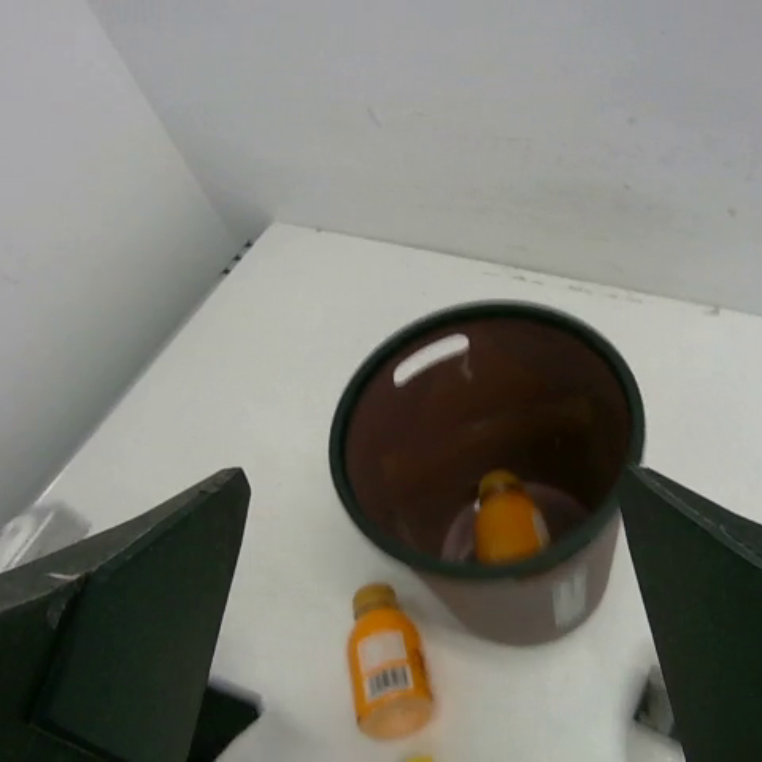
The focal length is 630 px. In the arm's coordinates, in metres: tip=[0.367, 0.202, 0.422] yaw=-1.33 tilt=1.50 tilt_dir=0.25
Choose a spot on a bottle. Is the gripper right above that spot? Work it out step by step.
Bottle: pixel (394, 702)
Going straight down, the gripper lands at: (557, 745)
Gap right in the image ≈ -0.113 m
Gap up in the image ≈ 0.024 m
Image right, in the arm's axes = (cos(yaw), sin(yaw)) = (cos(-1.33), sin(-1.33)) = (0.238, -0.971)
Image up, in the arm's axes = (-sin(yaw), cos(yaw)) = (0.971, 0.238)
Move = gap right × image right + gap up × image up = -0.113 × (0.238, -0.971) + 0.024 × (0.971, 0.238) = (-0.004, 0.115) m
Goal = tip + move = (0.367, 0.202) + (-0.004, 0.115) = (0.363, 0.317) m
Length of the move = √((-0.004)² + 0.115²) = 0.115 m
Lined up (within 0.02 m)? 0.115 ≥ 0.02, so no
